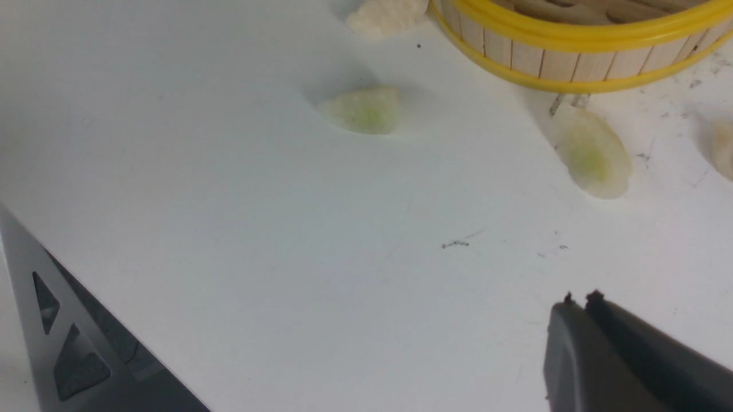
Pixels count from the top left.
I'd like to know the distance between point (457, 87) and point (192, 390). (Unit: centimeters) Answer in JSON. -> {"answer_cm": 27.2}
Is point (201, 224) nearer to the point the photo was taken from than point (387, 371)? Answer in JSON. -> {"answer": false}
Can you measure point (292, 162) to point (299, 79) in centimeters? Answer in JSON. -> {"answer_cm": 6.2}
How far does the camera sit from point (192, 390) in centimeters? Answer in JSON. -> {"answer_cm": 35.4}
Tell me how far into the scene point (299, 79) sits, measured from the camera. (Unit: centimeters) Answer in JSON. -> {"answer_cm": 37.7}
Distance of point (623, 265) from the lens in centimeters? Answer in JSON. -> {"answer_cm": 30.2}
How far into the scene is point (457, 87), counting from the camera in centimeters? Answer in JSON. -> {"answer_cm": 34.7}
